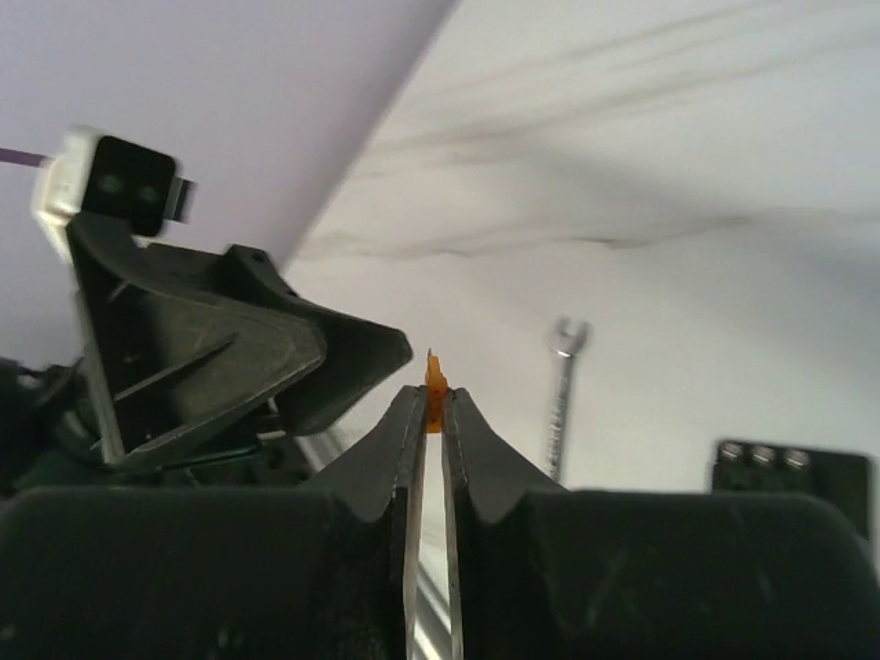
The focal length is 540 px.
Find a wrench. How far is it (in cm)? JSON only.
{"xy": [569, 336], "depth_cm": 38.6}
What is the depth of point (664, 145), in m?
0.390
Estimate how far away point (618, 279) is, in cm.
37.9
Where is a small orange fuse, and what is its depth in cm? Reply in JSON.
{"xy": [435, 381], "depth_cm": 14.1}
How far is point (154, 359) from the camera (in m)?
0.187
